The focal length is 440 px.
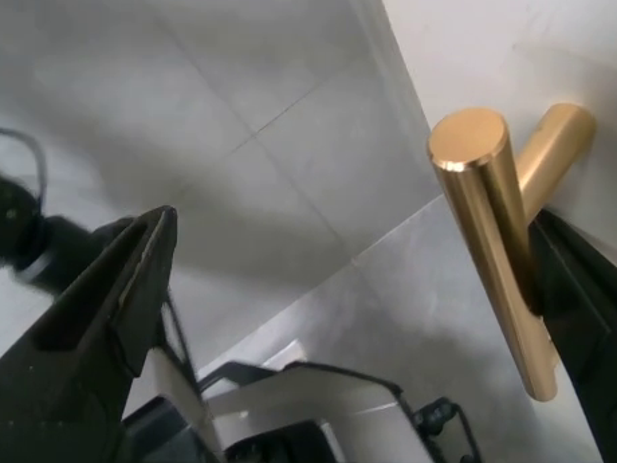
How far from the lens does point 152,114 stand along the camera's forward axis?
0.627m

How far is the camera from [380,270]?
99.8 centimetres

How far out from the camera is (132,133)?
63.8 centimetres

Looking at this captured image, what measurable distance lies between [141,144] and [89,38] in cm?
16.0

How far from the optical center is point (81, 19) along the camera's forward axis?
522 mm

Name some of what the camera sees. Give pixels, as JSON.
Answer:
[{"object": "handle", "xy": [495, 244]}]

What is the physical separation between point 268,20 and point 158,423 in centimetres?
49.0

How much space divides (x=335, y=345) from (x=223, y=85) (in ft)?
2.152

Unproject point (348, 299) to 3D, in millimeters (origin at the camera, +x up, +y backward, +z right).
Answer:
(-160, -1021, 91)

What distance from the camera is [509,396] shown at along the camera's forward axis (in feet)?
2.564

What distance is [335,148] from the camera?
742 millimetres

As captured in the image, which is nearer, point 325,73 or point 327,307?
point 325,73

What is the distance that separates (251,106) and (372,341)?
1.935ft

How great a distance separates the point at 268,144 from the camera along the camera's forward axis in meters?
0.704

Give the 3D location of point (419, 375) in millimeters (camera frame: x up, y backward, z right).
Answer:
(-294, -892, 226)

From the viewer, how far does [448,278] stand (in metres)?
0.933

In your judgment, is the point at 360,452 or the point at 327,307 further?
the point at 327,307
